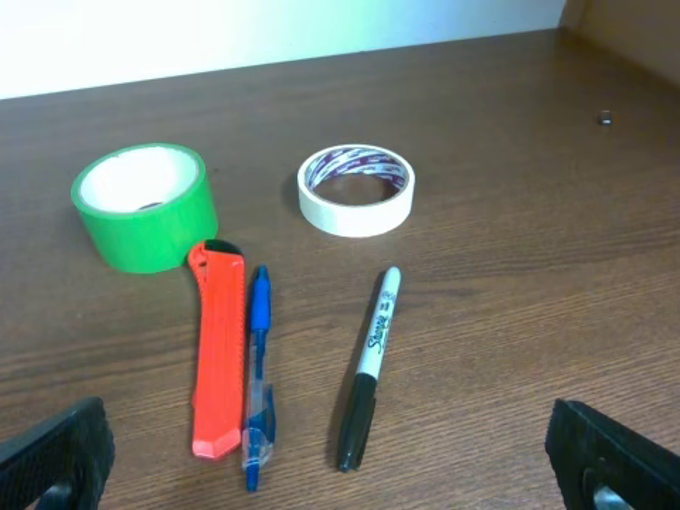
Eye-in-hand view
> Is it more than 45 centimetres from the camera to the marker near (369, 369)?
no
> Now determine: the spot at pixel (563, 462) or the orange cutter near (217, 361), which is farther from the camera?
orange cutter near (217, 361)
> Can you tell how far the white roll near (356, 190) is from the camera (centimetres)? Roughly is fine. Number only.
39
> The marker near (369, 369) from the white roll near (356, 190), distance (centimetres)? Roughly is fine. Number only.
18
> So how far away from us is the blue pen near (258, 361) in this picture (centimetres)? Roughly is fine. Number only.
26
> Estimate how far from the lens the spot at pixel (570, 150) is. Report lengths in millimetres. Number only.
428
